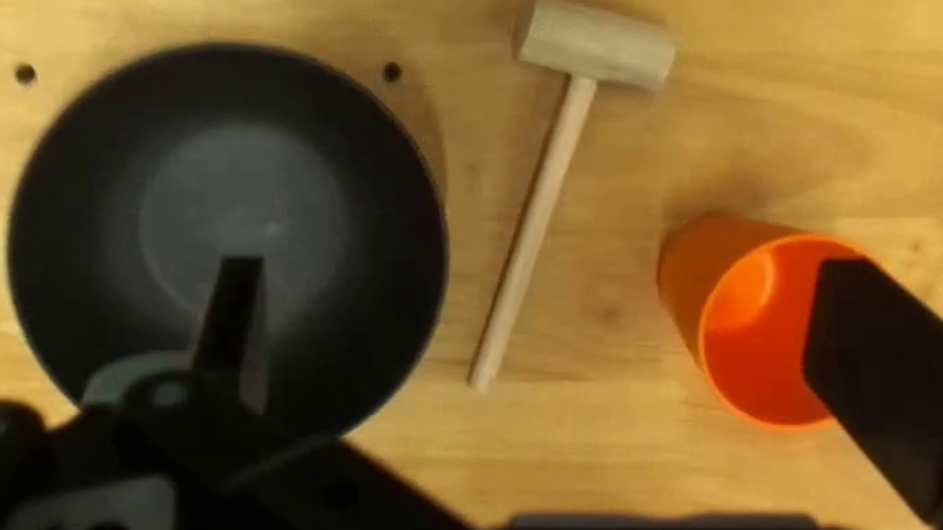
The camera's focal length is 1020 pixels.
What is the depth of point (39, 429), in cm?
10.8
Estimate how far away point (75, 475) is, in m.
0.110
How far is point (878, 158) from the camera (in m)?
0.454
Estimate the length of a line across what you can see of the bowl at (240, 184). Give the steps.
Physical span ~ 17.3 cm
Edge pixels: (15, 199), (445, 270)
Apparent span = sqrt((445 - 15)**2 + (270 - 199)**2) = 436 px
